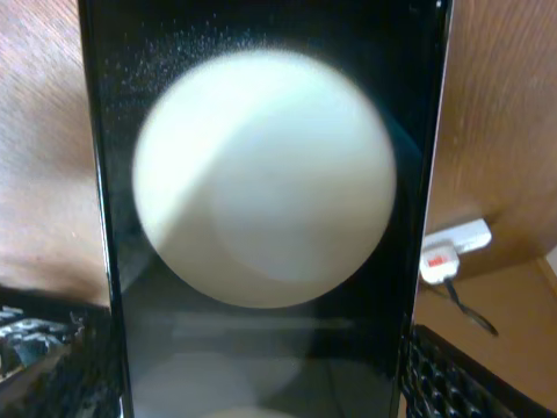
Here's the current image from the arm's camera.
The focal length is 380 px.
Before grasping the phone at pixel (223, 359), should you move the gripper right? no
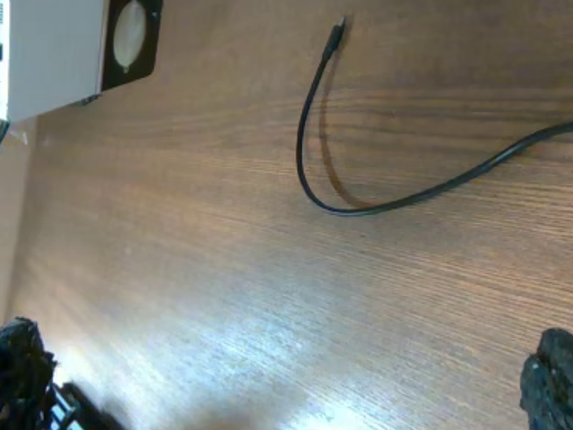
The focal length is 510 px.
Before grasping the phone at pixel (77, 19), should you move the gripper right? no
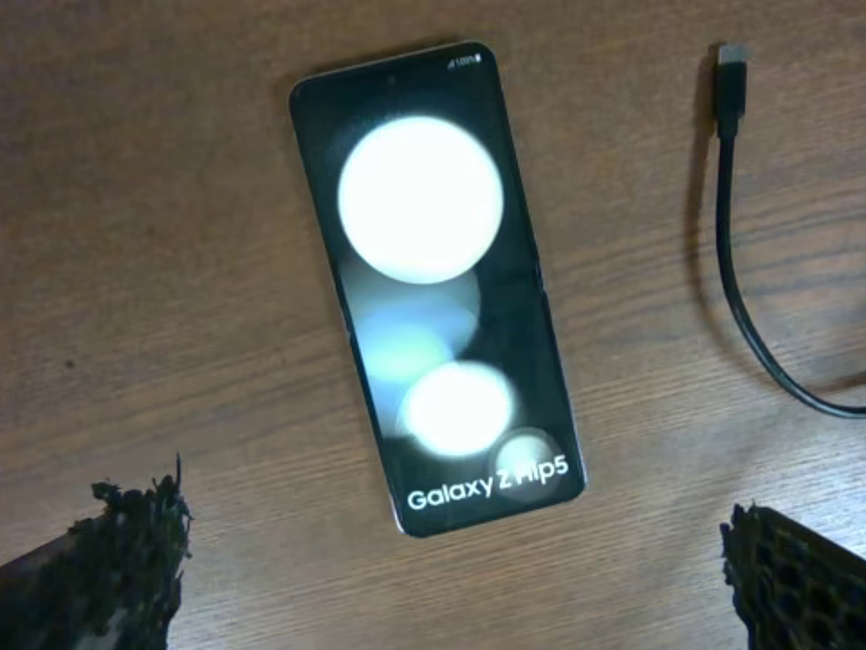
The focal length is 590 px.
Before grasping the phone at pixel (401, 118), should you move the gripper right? no
